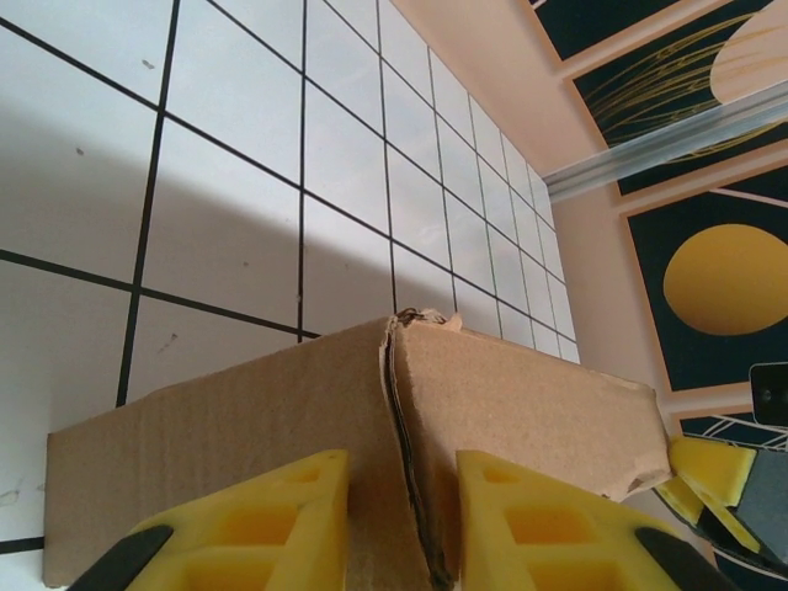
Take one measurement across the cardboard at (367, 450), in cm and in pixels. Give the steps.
Actual size ~ 29.6 cm
Edges: (48, 450), (665, 450)
Size in the image = 665 - 48 = 617 px
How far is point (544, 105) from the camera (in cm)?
74.8
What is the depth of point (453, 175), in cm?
54.5
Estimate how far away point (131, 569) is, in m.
0.056
